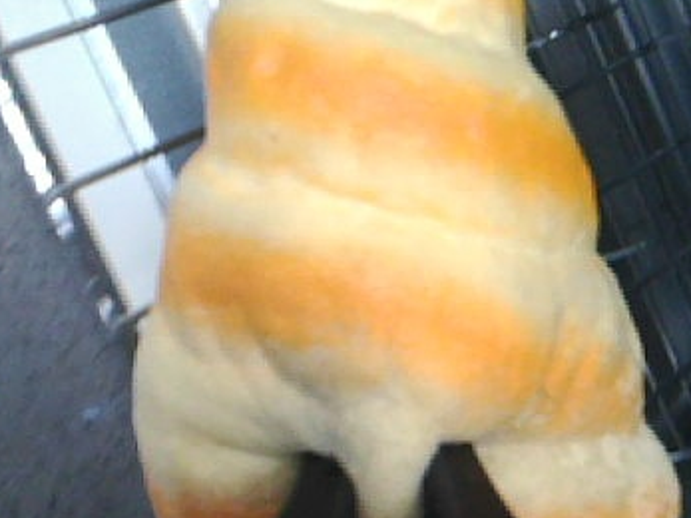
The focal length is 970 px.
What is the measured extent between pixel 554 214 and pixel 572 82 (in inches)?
8.07

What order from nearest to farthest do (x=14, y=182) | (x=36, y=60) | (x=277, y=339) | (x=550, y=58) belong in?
(x=277, y=339) → (x=36, y=60) → (x=14, y=182) → (x=550, y=58)

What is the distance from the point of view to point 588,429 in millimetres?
126

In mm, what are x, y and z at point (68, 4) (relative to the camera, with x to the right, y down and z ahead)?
(-57, -53, 206)

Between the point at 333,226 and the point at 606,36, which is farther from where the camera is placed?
the point at 606,36

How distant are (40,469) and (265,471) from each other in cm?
12.8

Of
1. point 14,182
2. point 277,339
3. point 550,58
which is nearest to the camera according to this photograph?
point 277,339

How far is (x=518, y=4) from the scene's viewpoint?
0.14 meters

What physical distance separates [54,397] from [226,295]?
0.13 m

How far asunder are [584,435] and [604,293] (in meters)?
0.02

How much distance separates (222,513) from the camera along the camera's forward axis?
118 mm

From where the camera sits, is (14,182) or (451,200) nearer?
(451,200)

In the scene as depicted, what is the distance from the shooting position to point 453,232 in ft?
0.37

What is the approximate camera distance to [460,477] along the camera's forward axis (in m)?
0.10

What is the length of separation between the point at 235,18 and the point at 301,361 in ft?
0.15

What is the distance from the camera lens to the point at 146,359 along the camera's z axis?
12.3 cm

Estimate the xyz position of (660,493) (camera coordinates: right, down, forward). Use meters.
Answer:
(0.042, 0.031, 0.129)

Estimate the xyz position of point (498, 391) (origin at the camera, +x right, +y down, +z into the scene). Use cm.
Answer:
(1.8, 1.5, 11.0)

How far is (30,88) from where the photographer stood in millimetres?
201

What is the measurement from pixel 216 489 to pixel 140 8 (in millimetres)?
129

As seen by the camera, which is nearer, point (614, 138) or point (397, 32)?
point (397, 32)

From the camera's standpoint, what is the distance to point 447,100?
0.383ft

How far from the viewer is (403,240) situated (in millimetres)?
111
